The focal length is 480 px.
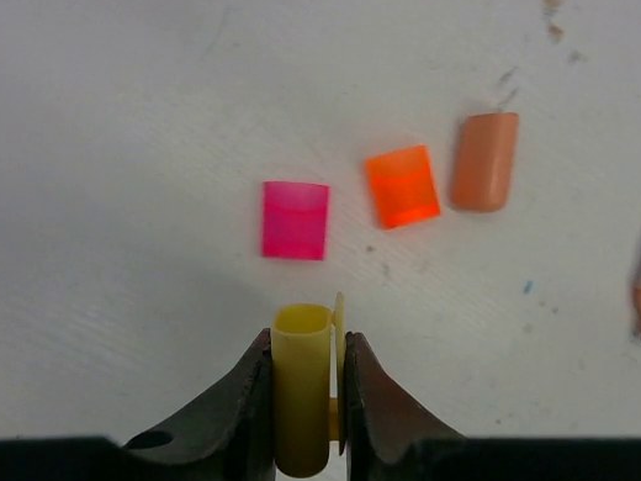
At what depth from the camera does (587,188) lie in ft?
0.721

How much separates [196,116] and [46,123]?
0.185 ft

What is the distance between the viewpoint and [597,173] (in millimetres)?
220

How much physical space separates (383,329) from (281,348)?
0.103 meters

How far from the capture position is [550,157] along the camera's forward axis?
0.714 ft

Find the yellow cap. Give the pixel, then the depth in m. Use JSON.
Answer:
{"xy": [301, 403], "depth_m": 0.111}

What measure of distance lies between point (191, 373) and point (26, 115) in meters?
0.118

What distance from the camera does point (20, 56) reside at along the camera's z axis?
19.1 cm

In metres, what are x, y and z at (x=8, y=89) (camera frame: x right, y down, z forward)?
(-0.118, -0.057, 0.191)

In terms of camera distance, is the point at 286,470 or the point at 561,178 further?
the point at 561,178

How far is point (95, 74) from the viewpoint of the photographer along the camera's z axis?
0.194 metres

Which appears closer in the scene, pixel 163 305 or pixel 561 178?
pixel 163 305

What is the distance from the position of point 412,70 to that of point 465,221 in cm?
7.0

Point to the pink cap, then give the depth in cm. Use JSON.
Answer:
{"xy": [295, 220], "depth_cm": 19.2}

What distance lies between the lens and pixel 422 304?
21.0 cm

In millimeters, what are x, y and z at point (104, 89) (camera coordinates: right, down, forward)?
(-84, -59, 195)

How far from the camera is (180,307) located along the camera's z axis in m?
0.197

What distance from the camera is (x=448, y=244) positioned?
21.1cm
